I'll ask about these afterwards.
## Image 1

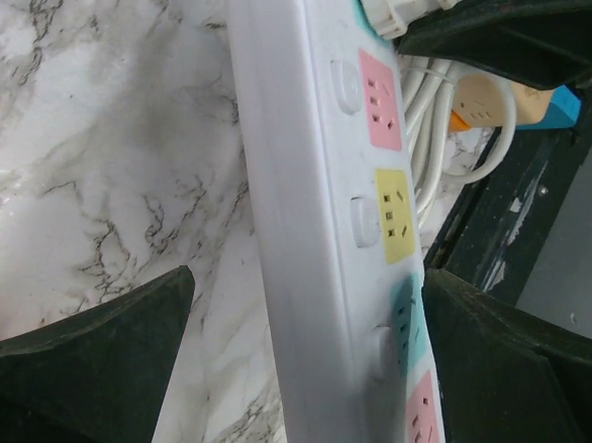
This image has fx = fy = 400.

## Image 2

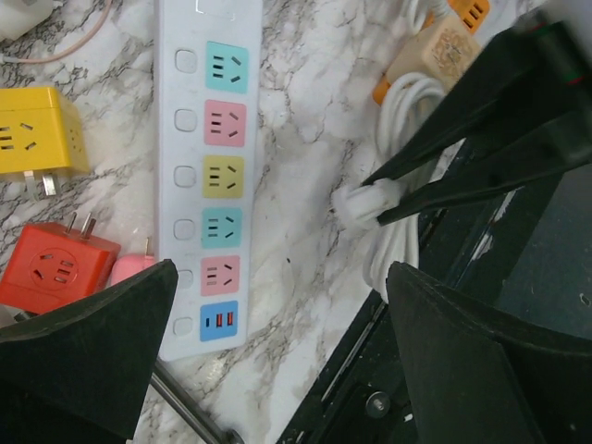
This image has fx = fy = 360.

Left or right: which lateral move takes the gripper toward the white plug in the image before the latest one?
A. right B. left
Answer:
A
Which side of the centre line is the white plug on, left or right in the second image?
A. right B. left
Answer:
B
